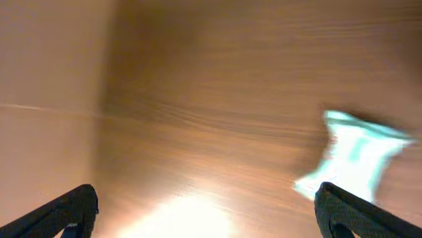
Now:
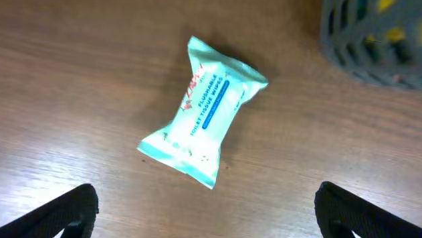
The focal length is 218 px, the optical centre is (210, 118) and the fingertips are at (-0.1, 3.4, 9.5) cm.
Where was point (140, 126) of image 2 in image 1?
[291, 172]
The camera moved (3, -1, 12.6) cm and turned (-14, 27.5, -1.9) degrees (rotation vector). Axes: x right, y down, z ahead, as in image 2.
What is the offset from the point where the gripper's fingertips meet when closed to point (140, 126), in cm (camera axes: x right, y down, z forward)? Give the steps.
In image 1: (291, 172)
Lens distortion: small
Corrected for the turn = (291, 172) rotated by (14, -27.5, 1.9) degrees = (181, 116)
Disparity in x = 181 − 140 = 41 px
Pixels from centre = 181 − 210 = -29 px
Depth = (focal length × move right − pixels from centre × move ahead) / disparity = (218 × 3 − (-29) × 12.6) / 41 = (654 − (-365.4)) / 41 = 1019.4 / 41 = 24.9 cm
Right of the camera = (x − centre x) × depth / focal length = (140 − 210) × 24.9 / 218 = -8.0 cm
Down from the camera = (y − centre y) × depth / focal length = (126 − 118) × 24.9 / 218 = 0.9 cm
From the fingertips = (right, down, depth) − fingertips = (-8.0, 0.9, 24.9) − (-0.1, 3.4, 9.5) = (-7.9, -2.5, 15.4) cm
If I closed now, would that point be between the fingertips? no
